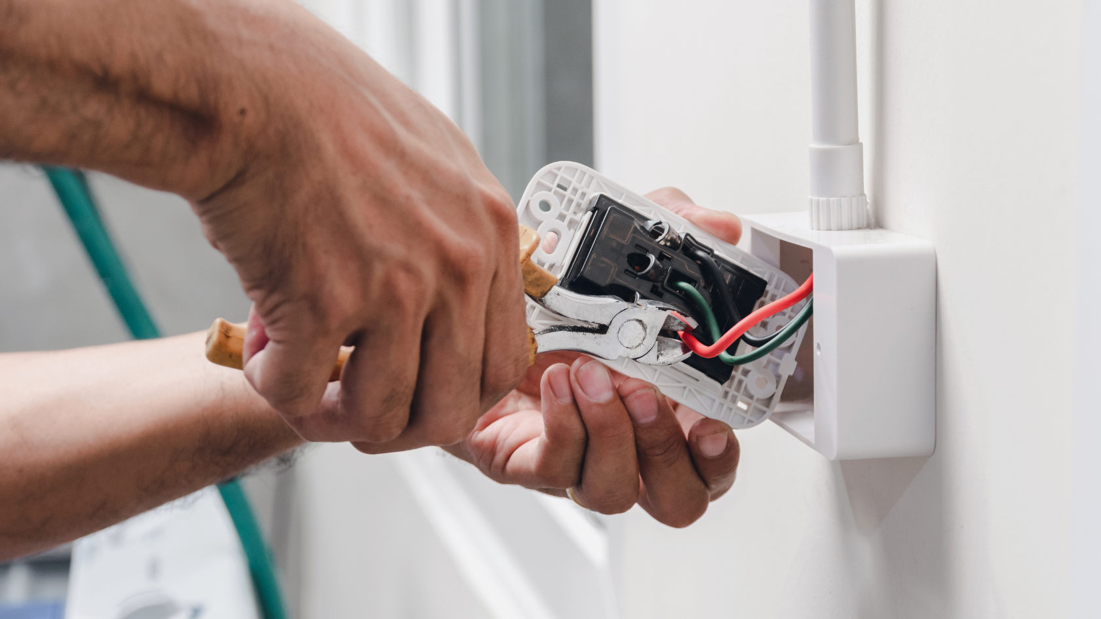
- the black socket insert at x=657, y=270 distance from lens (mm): 394
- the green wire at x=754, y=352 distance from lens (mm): 386
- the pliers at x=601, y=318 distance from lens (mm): 384
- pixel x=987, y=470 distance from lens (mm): 329
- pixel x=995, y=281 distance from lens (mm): 319
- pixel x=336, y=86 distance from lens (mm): 292
